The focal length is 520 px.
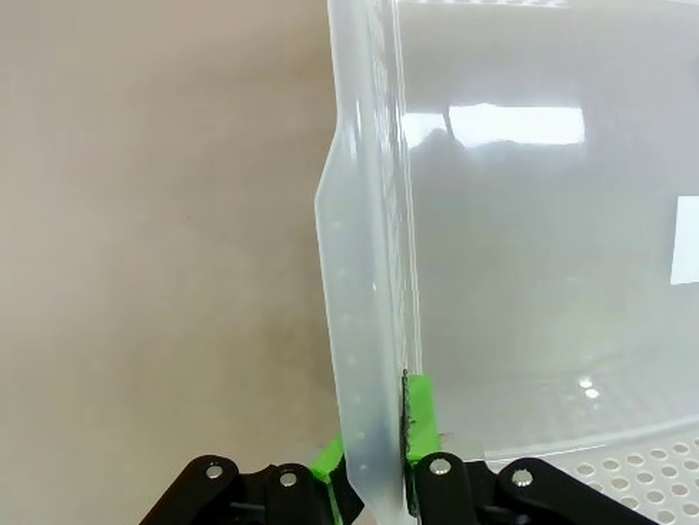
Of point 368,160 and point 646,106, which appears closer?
point 368,160

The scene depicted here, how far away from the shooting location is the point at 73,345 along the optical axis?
0.21 m

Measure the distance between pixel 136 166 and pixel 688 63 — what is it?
0.689ft

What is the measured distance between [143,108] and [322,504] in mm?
148

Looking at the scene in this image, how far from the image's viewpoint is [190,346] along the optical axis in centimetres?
20.3

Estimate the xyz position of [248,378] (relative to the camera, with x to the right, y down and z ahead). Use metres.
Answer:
(-0.041, 0.047, 0.205)

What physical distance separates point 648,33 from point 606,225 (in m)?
0.07

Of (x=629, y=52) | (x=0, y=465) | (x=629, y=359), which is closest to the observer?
(x=629, y=52)

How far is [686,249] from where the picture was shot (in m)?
0.17

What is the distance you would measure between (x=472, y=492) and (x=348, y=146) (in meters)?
0.07

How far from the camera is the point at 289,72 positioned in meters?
0.17

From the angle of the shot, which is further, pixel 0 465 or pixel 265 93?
pixel 0 465

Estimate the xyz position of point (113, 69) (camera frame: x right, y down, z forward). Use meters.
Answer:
(-0.089, -0.072, 0.172)

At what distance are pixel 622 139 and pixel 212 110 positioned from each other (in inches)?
5.76

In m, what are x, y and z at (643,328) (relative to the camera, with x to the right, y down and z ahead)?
(0.117, 0.027, 0.183)

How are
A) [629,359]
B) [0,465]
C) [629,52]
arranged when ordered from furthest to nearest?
1. [0,465]
2. [629,359]
3. [629,52]

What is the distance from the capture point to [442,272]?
0.18 m

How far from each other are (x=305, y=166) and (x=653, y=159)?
12.7 cm

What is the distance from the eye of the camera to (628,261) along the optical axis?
17.5 centimetres

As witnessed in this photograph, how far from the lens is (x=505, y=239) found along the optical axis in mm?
177

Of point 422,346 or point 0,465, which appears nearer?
point 422,346

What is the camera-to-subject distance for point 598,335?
185 mm

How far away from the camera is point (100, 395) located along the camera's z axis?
216mm
